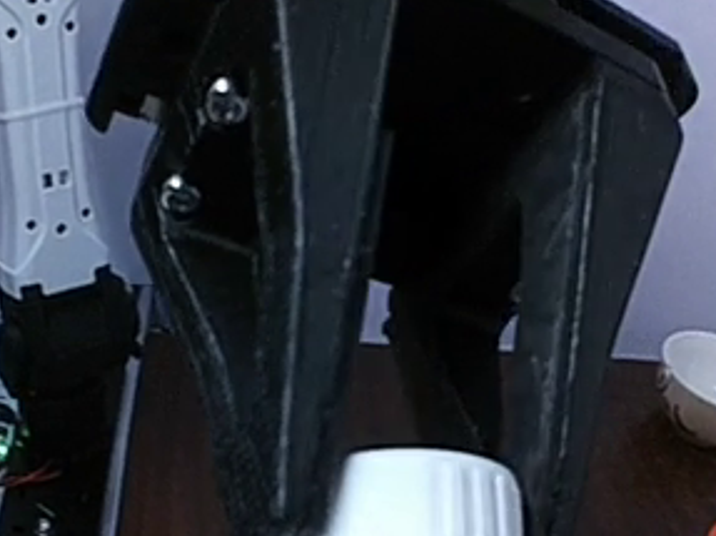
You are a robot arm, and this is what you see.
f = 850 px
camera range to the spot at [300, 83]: 9.9cm
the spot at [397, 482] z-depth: 8.9cm
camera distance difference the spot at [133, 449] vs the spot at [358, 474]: 49.6cm
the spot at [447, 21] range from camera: 12.3cm
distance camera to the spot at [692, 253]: 81.0cm
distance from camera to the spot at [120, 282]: 51.0cm
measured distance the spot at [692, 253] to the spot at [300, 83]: 78.9cm
